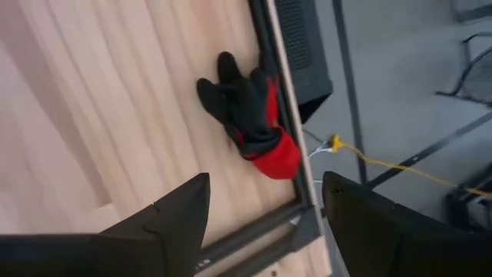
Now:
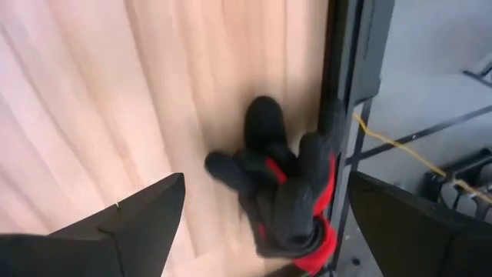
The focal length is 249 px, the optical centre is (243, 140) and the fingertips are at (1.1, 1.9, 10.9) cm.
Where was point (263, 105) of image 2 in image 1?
[224, 55]
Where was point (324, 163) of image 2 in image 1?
[265, 79]
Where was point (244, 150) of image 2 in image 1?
[219, 83]
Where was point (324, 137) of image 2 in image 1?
[263, 70]
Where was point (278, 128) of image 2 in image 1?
[235, 68]
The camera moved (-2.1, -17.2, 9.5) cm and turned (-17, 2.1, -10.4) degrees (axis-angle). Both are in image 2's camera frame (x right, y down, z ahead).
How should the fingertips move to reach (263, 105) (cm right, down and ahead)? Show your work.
Match in image 1: (224, 55)
Lens distortion: small
Without the rotation = (224, 55) rotated by (17, -2.1, 10.4) degrees = (237, -43)
Shift in y = -43 − 105 = -148 px
Pixels from centre = -43 − 140 = -183 px
Depth = (focal length × move down − pixels from centre × move ahead) / shift = (249 × (-17.2) − (-183) × 9.5) / (-148) = (-4282.8 − (-1738.5)) / (-148) = -2544.3 / (-148) = 17.2 cm
Right of the camera = (x − centre x) × depth / focal length = (263 − 243) × 17.2 / 249 = 1.4 cm
Down from the camera = (y − centre y) × depth / focal length = (105 − 140) × 17.2 / 249 = -2.4 cm
From the fingertips = (right, down, depth) − fingertips = (1.4, -2.4, 17.2) − (1.1, 1.9, 10.9) = (0.3, -4.3, 6.3) cm
Between the fingers? no
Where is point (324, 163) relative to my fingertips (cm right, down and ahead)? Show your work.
Match in image 1: (265, 79)
Lens distortion: small
Without the rotation = (265, 79) rotated by (17, -2.1, 10.4) degrees = (277, -2)
Shift in y = -2 − 163 = -165 px
Pixels from centre = -2 − 140 = -142 px
Depth = (focal length × move down − pixels from centre × move ahead) / shift = (249 × (-17.2) − (-142) × 9.5) / (-165) = (-4282.8 − (-1349)) / (-165) = -2933.8 / (-165) = 17.8 cm
Right of the camera = (x − centre x) × depth / focal length = (324 − 243) × 17.8 / 249 = 5.8 cm
Down from the camera = (y − centre y) × depth / focal length = (163 − 140) × 17.8 / 249 = 1.6 cm
From the fingertips = (right, down, depth) − fingertips = (5.8, 1.6, 17.8) − (1.1, 1.9, 10.9) = (4.7, -0.3, 6.9) cm
Between the fingers? no
